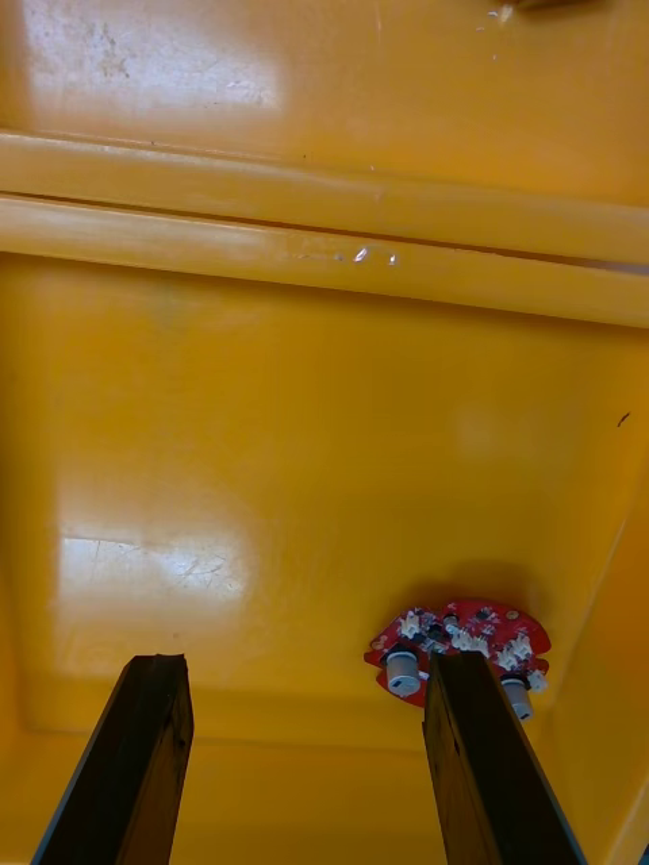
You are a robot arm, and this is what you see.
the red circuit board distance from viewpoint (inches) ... 10.3
